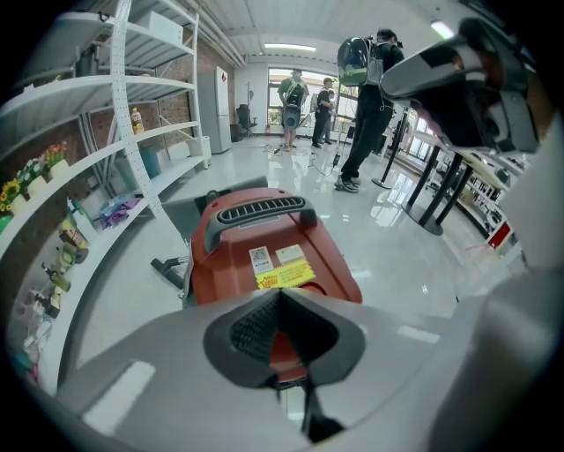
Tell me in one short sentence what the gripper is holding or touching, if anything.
The gripper does not appear to be holding anything.

Please estimate how far the spot seen at 264,257 lies from point 364,270. Use feet.
As the crow flies, the spot seen at 264,257 to point 364,270 is 2.1 feet.

What's the camera's distance to the spot seen at 264,257 (feet)?
The spot seen at 264,257 has a depth from the camera of 0.4 feet.

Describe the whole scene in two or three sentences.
This is a bright indoor room with a shiny pale floor, seen through a wide-angle lens. White shelves holding flowers and assorted items stand on the left, and a red machine with a dark handle sits in front of the camera. Several people are standing further back near the windows, some with equipment on their backs.

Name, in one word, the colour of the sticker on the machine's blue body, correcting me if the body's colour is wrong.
Red

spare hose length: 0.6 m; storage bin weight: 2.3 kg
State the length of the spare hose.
The spare hose is 0.6 m long.

